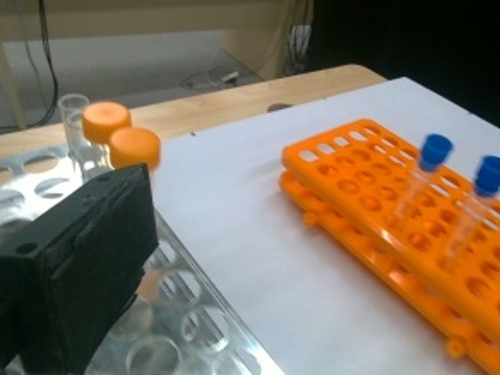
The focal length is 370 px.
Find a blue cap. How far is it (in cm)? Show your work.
Position in the image: (437, 144)
Edge pixels: (423, 168), (442, 137)
Size in pixels = √((442 − 423)² + (168 − 137)²) = 36 px
Physical size ≈ 2.0 cm
Distance from the camera = focal length × physical size / size in pixels = 370 × 2.0 / 36 = 20.6 cm
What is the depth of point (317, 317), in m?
0.253
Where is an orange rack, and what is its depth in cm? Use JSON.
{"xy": [494, 302], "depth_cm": 22.8}
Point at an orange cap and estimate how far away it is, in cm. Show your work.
Position in the image: (107, 115)
Edge pixels: (83, 122), (130, 122)
Size in pixels = 130 − 83 = 47 px
Physical size ≈ 2.0 cm
Distance from the camera = focal length × physical size / size in pixels = 370 × 2.0 / 47 = 15.7 cm
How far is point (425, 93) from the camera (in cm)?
58.7
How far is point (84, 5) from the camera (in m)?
1.278
